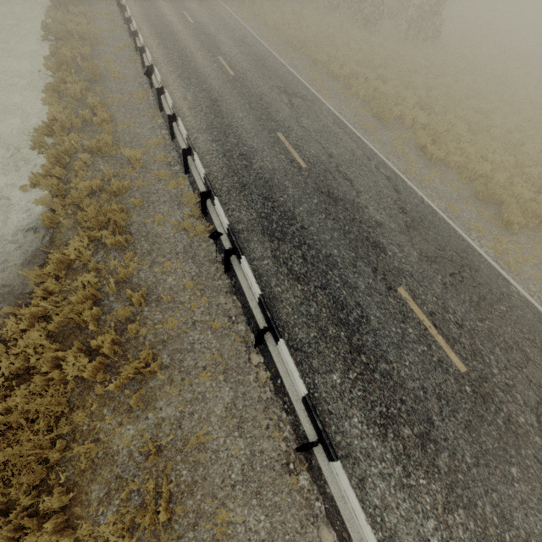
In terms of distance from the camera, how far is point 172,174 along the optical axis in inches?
340

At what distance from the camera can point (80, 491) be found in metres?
4.19

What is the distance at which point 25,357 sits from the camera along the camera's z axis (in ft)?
16.9

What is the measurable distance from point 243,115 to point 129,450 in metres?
11.3

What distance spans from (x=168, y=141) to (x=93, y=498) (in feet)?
32.0

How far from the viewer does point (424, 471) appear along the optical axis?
4.70 m

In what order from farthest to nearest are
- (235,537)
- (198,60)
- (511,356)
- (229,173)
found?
(198,60) → (229,173) → (511,356) → (235,537)

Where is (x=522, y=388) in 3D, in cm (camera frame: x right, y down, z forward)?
(537, 251, 580)

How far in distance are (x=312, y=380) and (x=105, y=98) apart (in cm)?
1278

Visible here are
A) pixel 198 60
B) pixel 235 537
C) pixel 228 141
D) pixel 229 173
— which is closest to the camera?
pixel 235 537

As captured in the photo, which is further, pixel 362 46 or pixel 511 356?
pixel 362 46

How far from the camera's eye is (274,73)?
13.9m

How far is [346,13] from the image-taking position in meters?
24.1

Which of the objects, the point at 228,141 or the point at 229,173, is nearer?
the point at 229,173

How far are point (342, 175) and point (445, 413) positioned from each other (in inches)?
292

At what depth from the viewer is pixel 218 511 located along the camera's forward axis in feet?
13.9

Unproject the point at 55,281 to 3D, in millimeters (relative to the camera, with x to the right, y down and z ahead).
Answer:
(-4756, 234, 5980)

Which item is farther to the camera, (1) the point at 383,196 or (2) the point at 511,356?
(1) the point at 383,196

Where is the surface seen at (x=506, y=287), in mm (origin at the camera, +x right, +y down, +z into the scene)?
(6582, 461, 7562)

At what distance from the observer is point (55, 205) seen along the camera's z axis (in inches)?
286

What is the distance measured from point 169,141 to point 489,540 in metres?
12.5

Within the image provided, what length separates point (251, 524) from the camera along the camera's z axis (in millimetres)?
4188

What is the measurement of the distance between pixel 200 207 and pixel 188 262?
1883 mm
